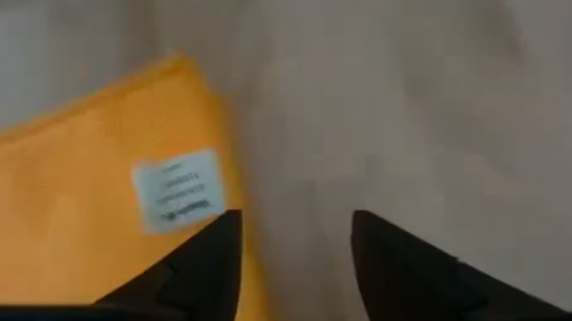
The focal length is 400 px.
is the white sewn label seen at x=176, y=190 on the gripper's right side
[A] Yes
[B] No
B

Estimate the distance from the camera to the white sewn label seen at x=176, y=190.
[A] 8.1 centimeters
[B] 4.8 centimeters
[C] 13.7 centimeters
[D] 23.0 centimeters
C

